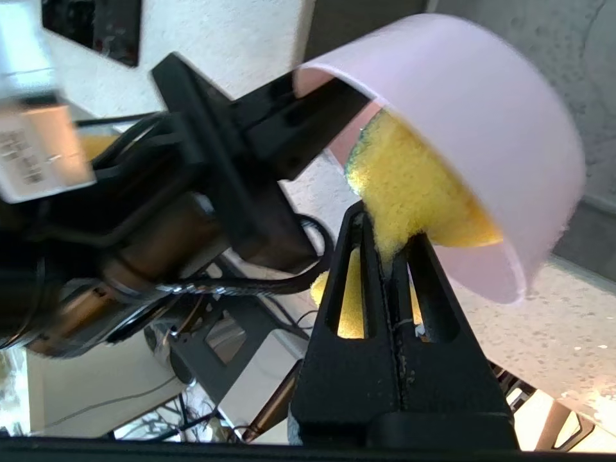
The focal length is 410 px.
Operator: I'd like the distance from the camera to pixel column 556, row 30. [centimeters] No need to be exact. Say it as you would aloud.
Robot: forty-three centimetres
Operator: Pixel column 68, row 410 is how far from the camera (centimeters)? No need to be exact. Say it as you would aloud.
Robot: one hundred sixty-one centimetres
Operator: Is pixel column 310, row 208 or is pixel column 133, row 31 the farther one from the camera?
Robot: pixel column 133, row 31
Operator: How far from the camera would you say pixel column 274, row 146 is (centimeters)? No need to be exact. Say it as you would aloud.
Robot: seventeen centimetres
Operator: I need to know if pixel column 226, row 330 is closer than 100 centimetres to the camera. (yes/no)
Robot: yes
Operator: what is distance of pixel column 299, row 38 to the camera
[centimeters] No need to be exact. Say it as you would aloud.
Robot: forty centimetres
